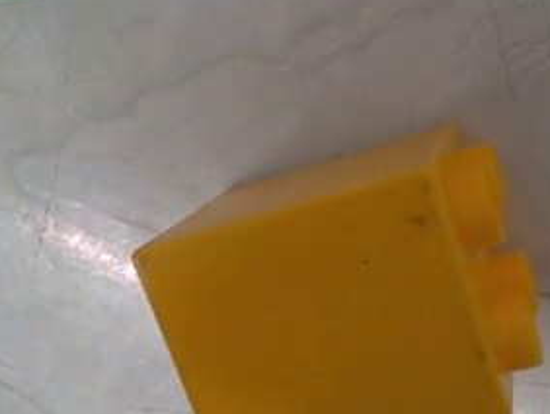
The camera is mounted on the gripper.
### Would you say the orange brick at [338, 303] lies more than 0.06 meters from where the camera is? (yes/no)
yes

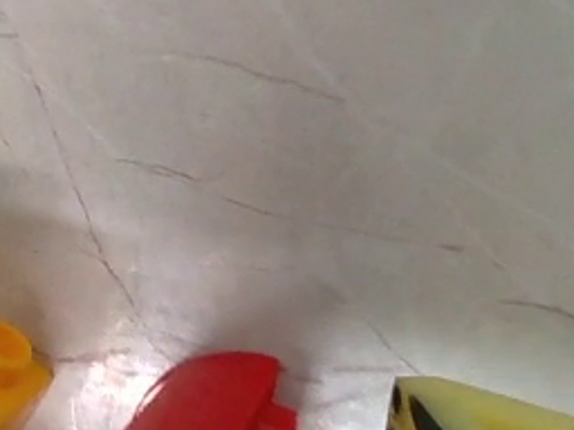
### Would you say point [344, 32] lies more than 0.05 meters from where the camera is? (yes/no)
yes

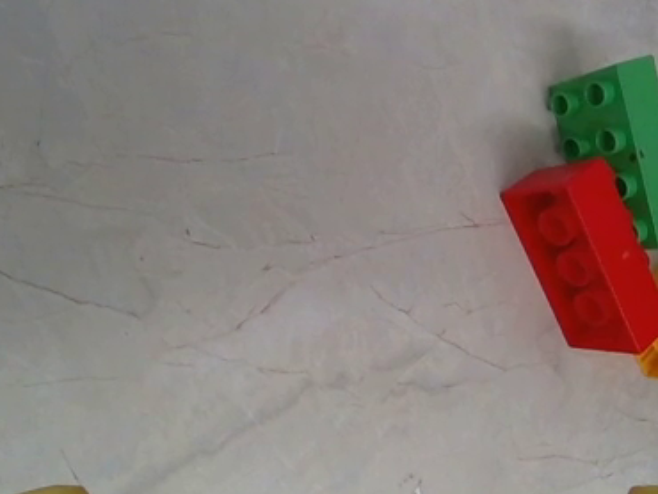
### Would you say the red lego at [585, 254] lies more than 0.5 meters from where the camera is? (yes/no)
no

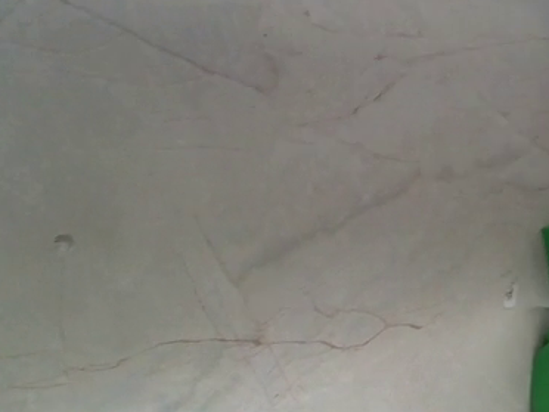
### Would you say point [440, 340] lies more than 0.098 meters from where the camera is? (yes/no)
yes

